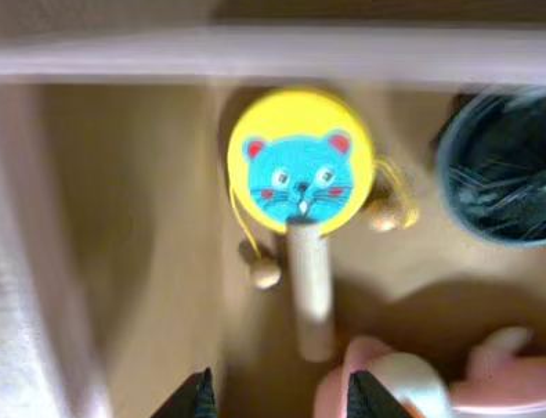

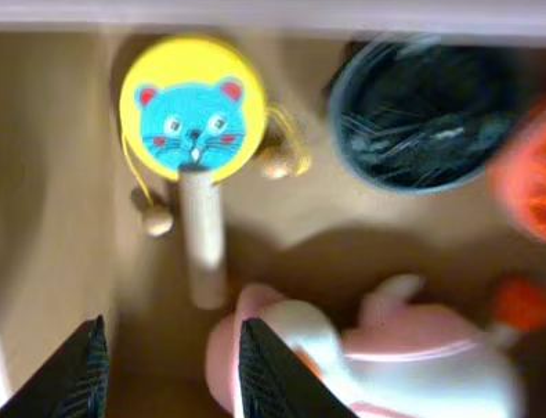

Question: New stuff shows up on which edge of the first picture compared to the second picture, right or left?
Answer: Left.

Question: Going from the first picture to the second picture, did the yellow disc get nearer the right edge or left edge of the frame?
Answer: Left edge.

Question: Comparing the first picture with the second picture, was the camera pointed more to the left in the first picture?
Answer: Yes.

